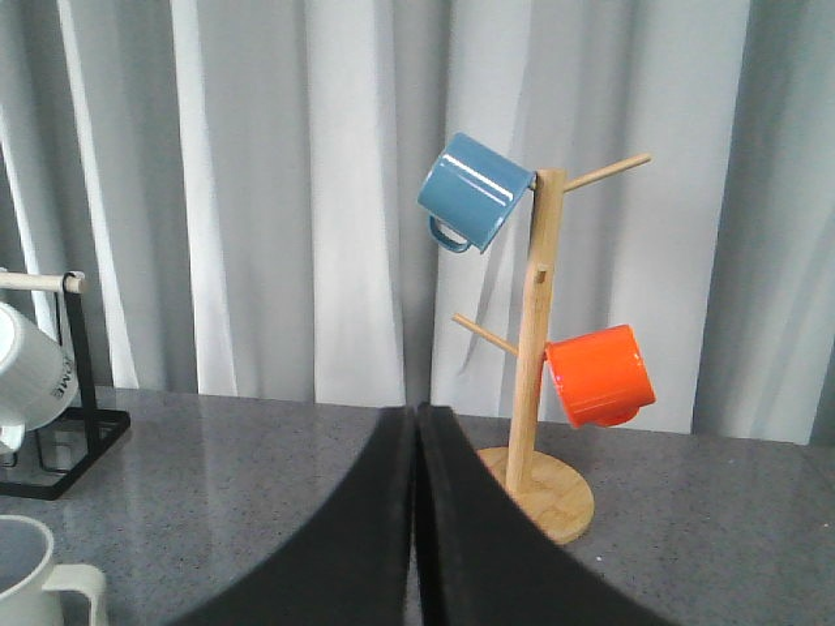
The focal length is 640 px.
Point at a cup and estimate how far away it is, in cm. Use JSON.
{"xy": [471, 189], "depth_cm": 46.5}
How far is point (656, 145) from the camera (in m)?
0.59
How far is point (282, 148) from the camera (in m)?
0.67
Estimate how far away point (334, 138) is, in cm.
63.2
